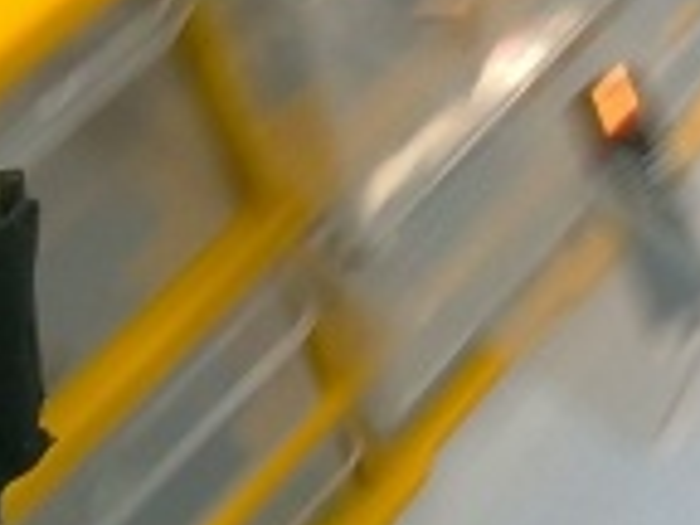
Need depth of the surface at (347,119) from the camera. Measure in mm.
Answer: approx. 168 mm
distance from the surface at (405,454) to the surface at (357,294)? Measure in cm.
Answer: approx. 16.8 cm
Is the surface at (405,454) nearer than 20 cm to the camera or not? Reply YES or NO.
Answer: NO
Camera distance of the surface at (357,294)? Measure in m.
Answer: approx. 0.226 m
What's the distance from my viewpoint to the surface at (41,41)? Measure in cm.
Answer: approx. 12.6 cm
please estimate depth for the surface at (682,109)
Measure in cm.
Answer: approx. 42.3 cm
